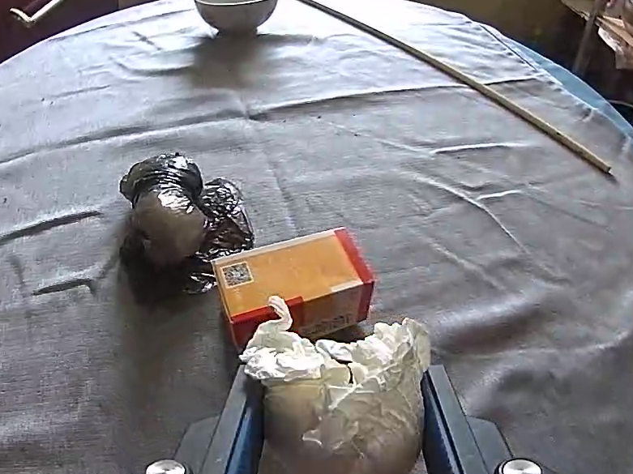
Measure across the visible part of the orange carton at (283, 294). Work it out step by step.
Actual size ≈ 8.4 cm
Edge pixels: (222, 310), (371, 272)
Size in the image = √((371 - 222)² + (310 - 272)²) = 154 px
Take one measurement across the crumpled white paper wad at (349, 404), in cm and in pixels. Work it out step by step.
Actual size ≈ 3.4 cm
Edge pixels: (266, 390), (420, 416)
Size in the image = √((420 - 266)² + (416 - 390)²) = 156 px
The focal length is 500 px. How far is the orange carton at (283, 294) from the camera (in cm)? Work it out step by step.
Depth = focal length · actual size / size in the image = 500 · 8.4 / 154 = 27.3 cm
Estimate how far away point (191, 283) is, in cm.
32.2
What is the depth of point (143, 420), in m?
0.255
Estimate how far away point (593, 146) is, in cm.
48.0
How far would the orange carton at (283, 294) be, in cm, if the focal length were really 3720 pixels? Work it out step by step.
Depth = focal length · actual size / size in the image = 3720 · 8.4 / 154 = 202.9 cm
